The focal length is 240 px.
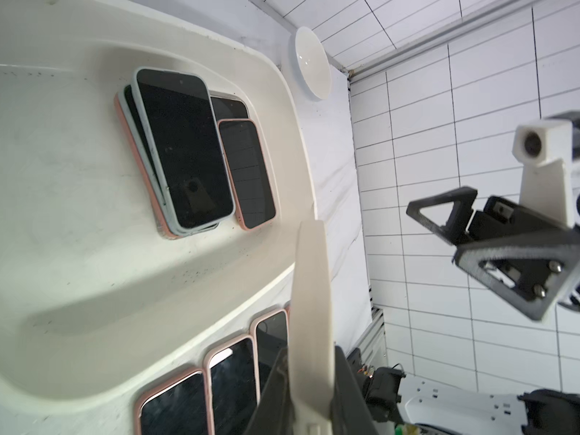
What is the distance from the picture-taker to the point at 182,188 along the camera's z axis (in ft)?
0.848

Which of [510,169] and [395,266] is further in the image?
[395,266]

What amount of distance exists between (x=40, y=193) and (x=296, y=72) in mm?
389

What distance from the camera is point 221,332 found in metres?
0.349

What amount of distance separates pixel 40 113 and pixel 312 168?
0.436m

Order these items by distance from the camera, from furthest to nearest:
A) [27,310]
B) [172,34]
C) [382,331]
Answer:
[382,331] > [172,34] > [27,310]

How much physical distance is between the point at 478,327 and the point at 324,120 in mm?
661

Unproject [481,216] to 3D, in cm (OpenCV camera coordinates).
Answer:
(19.8, -0.1, 24.1)

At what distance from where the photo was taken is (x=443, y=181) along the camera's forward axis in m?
0.653

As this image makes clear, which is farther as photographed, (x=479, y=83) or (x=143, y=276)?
(x=479, y=83)

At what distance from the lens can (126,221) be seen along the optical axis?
0.861ft

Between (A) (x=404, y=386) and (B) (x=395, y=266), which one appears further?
(B) (x=395, y=266)

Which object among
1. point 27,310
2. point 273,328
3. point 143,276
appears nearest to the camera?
point 27,310

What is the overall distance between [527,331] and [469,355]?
15.7cm

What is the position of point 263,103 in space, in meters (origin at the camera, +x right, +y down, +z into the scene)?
(-0.042, -0.174, 0.401)

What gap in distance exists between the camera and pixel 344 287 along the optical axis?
25.89 inches

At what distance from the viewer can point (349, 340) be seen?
2.210 feet

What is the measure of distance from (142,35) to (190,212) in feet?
0.534

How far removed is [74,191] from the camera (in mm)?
232

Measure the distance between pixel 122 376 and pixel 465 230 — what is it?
1.115 feet

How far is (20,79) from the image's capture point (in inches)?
8.29

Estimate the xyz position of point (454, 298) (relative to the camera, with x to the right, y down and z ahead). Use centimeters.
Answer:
(46.2, 21.2, 66.4)

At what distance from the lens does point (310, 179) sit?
16.33 inches
